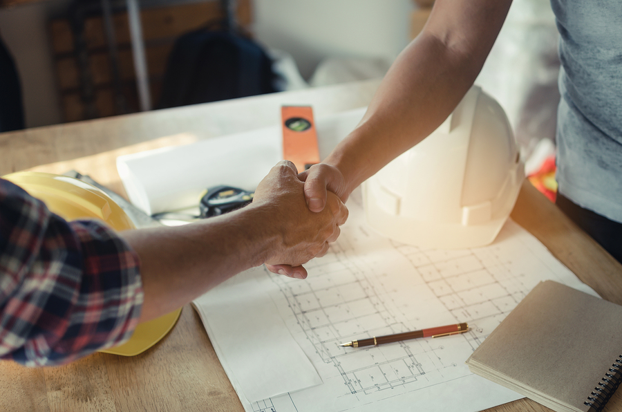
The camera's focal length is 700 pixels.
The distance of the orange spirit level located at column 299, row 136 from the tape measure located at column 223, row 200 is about 0.19 m.
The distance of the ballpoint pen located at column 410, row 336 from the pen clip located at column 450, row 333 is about 0.05 m.
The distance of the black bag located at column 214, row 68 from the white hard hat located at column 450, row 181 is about 1.27 m.
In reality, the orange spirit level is 0.05 m wide.
